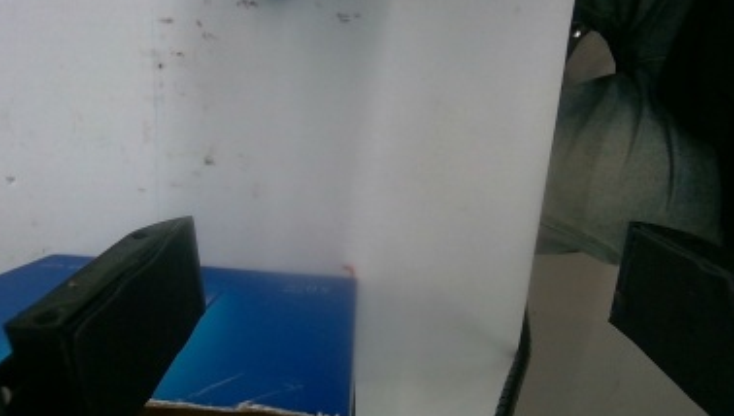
The nearer to the camera, of the spot at pixel [616, 220] and the spot at pixel [47, 49], is the spot at pixel [47, 49].
The scene depth at the spot at pixel [8, 142] is 12.4 in.
The distance of the spot at pixel [8, 142] from the spot at pixel [164, 80] is about 5.2 in.
Going straight from the spot at pixel [47, 49] to the spot at pixel [534, 226] covers 15.2 in.
The spot at pixel [175, 67] appears at a camera distance of 11.9 in.
Looking through the camera, the spot at pixel [367, 280] is about 13.3 in away.
